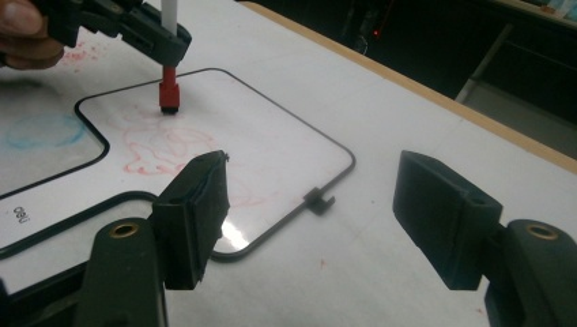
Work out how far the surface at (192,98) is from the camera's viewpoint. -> 29cm
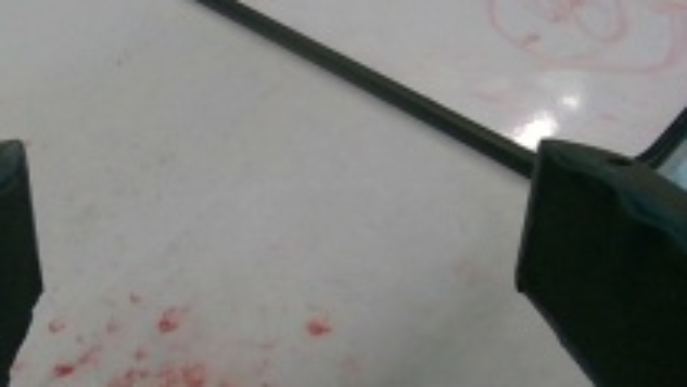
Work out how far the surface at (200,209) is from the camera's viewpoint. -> 17cm
